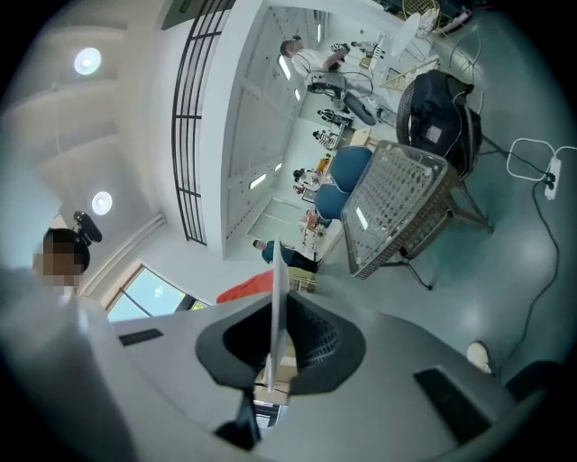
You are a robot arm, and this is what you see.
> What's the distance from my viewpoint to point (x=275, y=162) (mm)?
5948
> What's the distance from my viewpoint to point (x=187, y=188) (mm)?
2585
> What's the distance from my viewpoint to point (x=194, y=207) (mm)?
2883
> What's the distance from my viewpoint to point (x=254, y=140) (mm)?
3308
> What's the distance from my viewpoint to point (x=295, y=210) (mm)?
6883
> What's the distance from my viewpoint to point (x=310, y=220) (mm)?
4871
